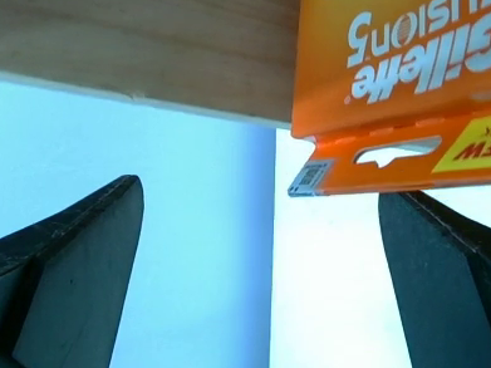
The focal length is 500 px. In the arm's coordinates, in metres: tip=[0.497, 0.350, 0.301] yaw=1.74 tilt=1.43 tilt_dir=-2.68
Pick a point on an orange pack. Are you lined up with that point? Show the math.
Orange pack: pixel (452, 11)
Spot straight below the gripper: (310, 187)
Gap right in the image ≈ 0.056 m
Gap up in the image ≈ 0.035 m
Image right, in the arm's axes = (cos(yaw), sin(yaw)) = (cos(1.74), sin(1.74)) = (-0.168, 0.986)
Image up, in the arm's axes = (-sin(yaw), cos(yaw)) = (-0.986, -0.168)
Move = gap right × image right + gap up × image up = 0.056 × (-0.168, 0.986) + 0.035 × (-0.986, -0.168) = (-0.044, 0.049) m
New position = tip + move = (0.497, 0.350) + (-0.044, 0.049) = (0.453, 0.399) m
Distance to move = √((-0.044)² + 0.049²) = 0.066 m
Lined up (within 0.02 m)? 0.066 ≥ 0.02, so no
